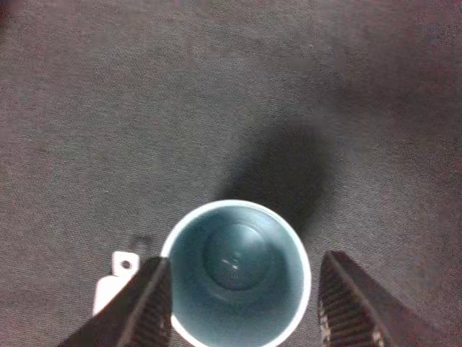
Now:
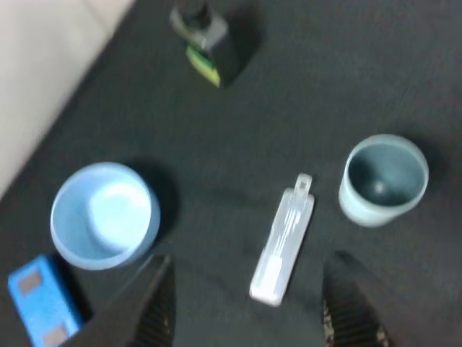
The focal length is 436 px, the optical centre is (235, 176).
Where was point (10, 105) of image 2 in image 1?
out of view
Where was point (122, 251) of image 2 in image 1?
out of view
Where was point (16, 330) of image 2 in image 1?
out of view
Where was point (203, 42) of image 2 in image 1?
out of view
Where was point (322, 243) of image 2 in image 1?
out of view
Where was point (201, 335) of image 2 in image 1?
out of view
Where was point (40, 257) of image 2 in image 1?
out of view
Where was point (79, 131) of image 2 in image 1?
out of view
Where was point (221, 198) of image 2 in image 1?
out of view
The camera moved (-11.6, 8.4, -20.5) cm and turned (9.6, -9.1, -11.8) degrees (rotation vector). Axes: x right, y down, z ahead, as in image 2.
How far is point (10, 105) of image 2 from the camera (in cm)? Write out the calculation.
Same point in image 1: out of view, so can't triangulate
Depth ≈ 51.2 cm
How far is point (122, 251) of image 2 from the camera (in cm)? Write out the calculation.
Same point in image 1: out of view, so can't triangulate
Depth ≈ 50.7 cm
